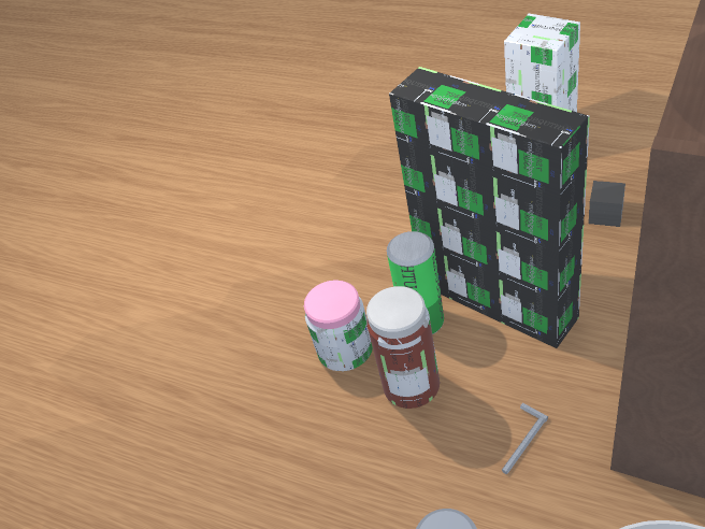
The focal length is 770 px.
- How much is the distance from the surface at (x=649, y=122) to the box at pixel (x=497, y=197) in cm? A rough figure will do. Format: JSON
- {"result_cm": 48}
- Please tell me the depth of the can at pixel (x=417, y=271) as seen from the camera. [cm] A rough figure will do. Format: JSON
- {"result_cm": 85}
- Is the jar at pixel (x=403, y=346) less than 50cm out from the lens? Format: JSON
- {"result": false}
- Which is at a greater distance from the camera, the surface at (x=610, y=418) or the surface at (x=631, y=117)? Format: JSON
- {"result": "surface at (x=631, y=117)"}
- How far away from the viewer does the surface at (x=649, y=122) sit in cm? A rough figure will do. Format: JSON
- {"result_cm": 113}
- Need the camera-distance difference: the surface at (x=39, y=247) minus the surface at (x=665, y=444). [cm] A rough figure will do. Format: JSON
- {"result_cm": 47}
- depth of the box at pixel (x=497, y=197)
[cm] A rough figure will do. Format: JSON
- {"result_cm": 78}
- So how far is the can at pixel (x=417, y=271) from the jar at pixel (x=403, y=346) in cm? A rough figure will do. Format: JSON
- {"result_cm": 10}
